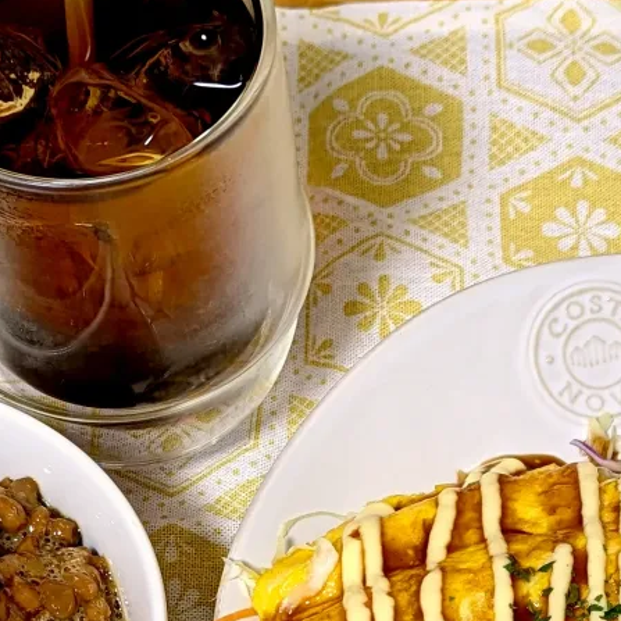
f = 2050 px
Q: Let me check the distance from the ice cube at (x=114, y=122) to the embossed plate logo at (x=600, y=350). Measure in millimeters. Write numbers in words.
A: One hundred thirty-one millimetres.
